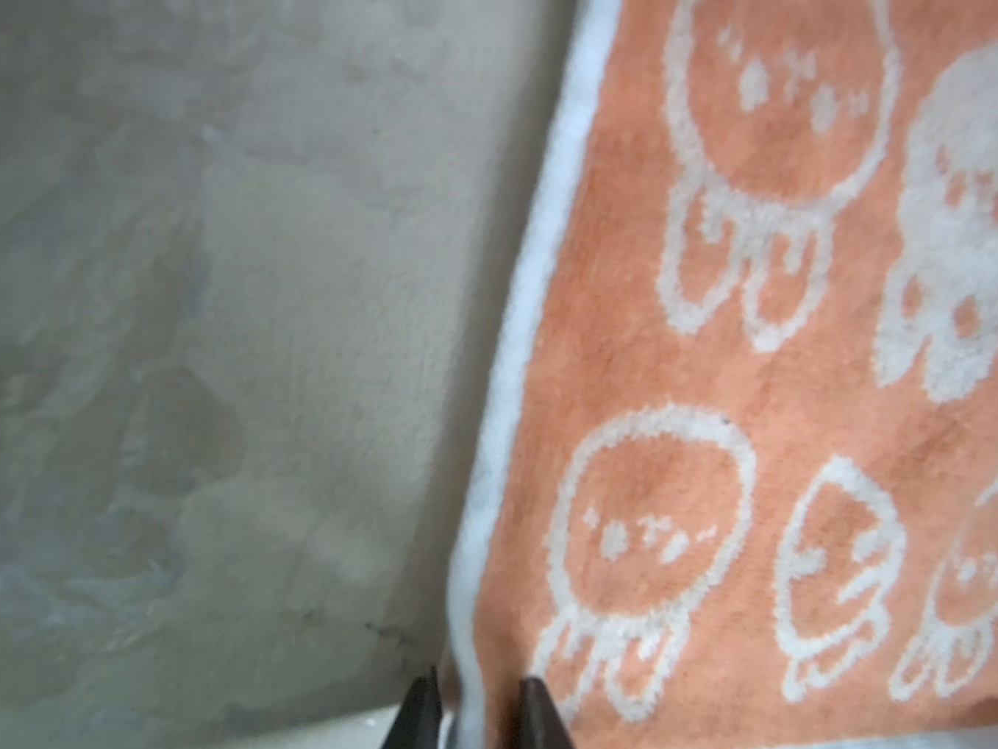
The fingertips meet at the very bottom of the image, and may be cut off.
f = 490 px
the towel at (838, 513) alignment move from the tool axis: Right by 3 inches; up by 1 inch
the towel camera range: 4 inches
